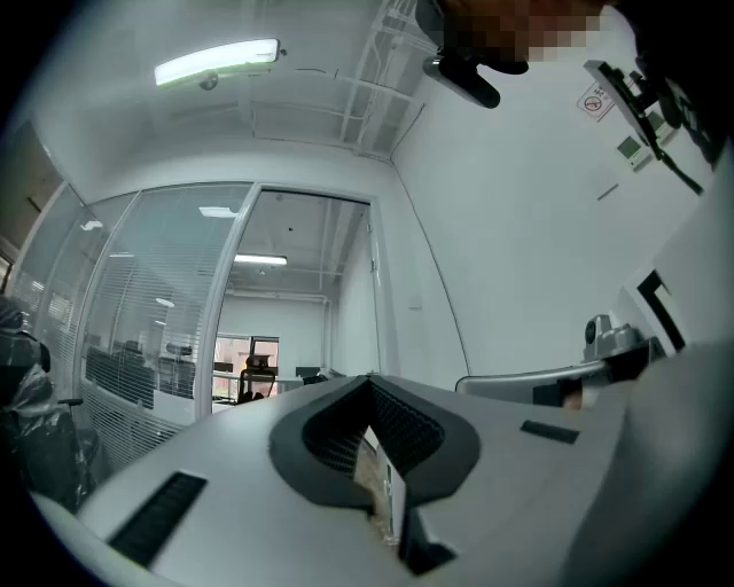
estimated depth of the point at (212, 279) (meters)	0.760
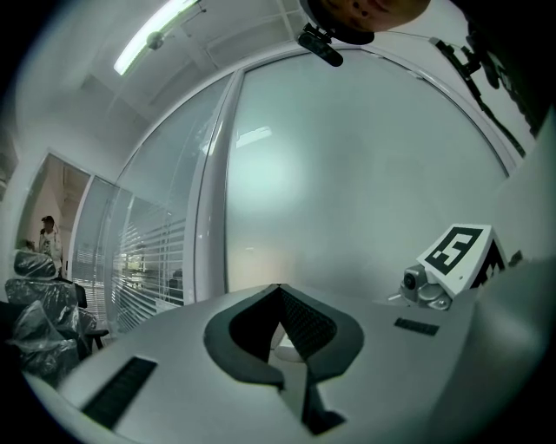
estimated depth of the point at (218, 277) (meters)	0.206
